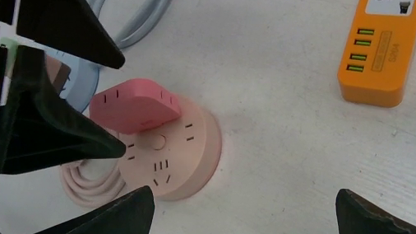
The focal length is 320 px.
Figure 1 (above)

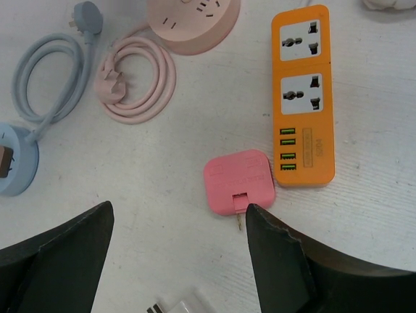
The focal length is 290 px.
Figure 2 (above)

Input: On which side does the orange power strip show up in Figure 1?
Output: right
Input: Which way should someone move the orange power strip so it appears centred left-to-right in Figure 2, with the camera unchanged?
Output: left
